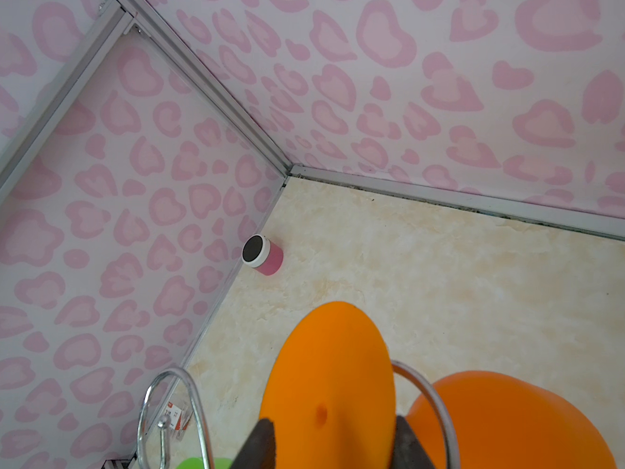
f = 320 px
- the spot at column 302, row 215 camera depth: 26.4 inches
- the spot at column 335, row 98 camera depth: 19.2 inches
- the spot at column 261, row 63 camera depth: 20.2 inches
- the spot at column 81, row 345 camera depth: 23.9 inches
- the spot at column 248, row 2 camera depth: 16.6 inches
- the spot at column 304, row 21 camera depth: 15.6 inches
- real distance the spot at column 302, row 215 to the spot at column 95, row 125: 15.0 inches
